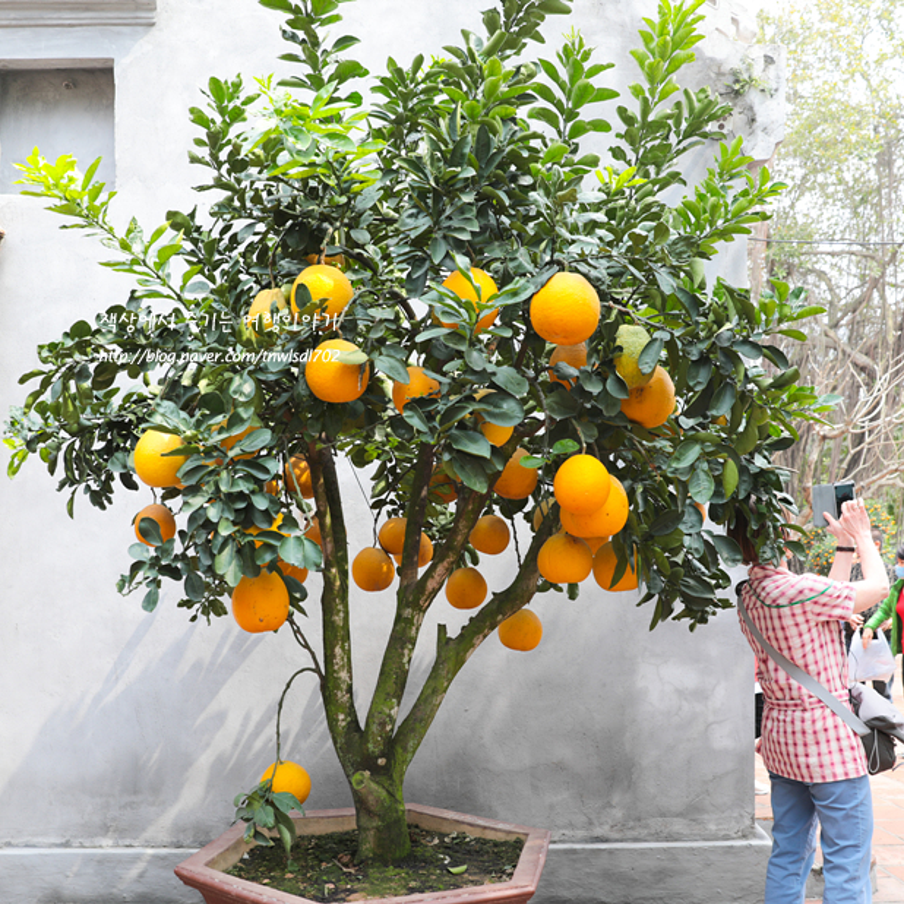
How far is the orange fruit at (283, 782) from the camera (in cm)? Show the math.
Opposite edges: (262, 773), (309, 793)
Real span ≈ 16.2 cm
Span in the image = √((309 - 262)² + (793 - 773)²) = 51 px
Focal length ≈ 910 px
Depth = focal length × real span / span in the image = 910 × 16.2 / 51 = 289.1 cm
